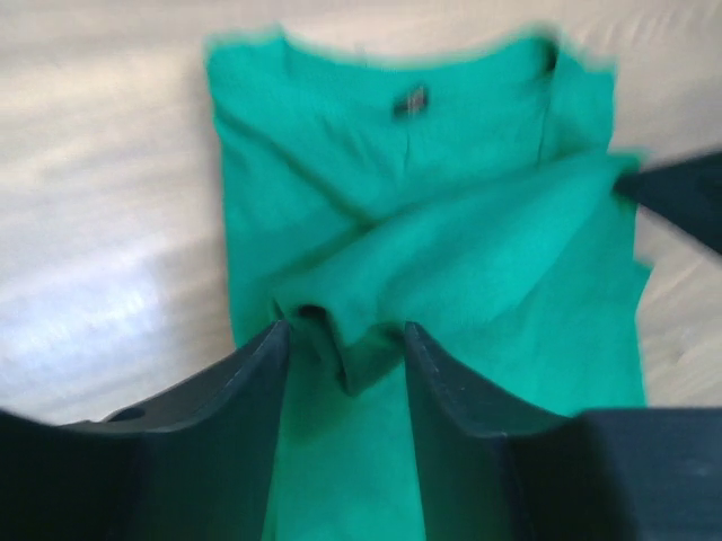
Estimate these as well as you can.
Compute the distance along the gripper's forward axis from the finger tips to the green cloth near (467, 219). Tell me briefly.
Something like 5.0 centimeters.
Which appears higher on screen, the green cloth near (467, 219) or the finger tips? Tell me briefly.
In the frame, the green cloth near (467, 219) appears higher than the finger tips.
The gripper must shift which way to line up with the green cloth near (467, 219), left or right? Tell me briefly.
Going by the photo, right.
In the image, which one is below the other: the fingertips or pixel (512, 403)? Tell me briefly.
Pixel (512, 403) appears below the fingertips in the image.
